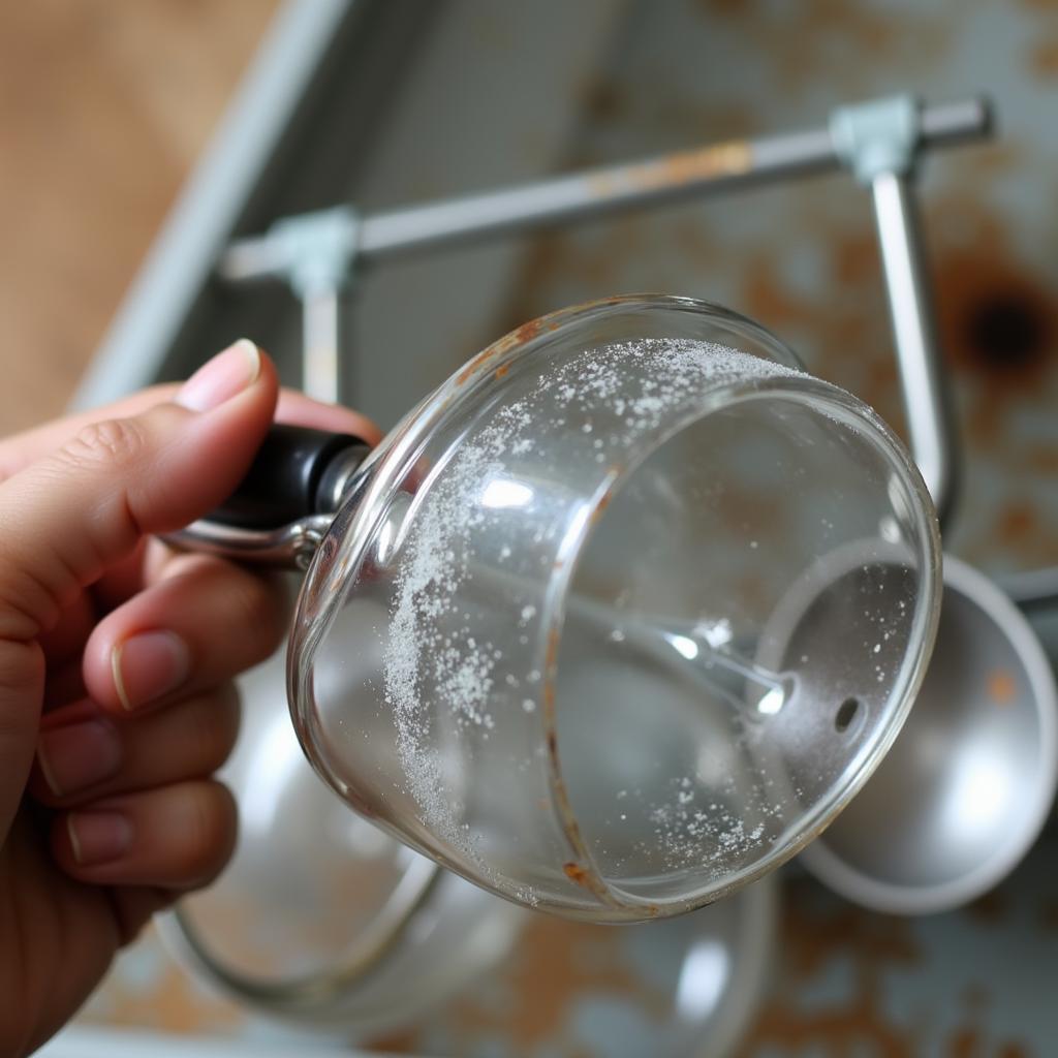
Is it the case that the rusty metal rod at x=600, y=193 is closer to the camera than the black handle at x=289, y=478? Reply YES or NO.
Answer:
NO
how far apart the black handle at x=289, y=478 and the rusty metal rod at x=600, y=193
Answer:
17.0 cm
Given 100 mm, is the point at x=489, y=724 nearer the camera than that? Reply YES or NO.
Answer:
NO
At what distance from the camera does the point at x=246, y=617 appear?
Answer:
34.5 cm
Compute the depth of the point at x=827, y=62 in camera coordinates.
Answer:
62.7 cm
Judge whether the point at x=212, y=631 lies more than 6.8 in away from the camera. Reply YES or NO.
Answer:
YES
